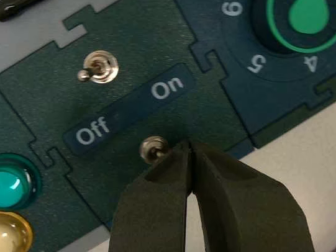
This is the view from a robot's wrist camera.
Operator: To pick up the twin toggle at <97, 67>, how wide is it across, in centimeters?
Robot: About 1.7 centimeters.
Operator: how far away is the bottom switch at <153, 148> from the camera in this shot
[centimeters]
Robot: About 14.5 centimeters.
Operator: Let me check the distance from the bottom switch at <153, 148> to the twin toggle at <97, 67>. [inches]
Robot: About 2.0 inches.
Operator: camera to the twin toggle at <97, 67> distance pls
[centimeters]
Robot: About 13.3 centimeters.
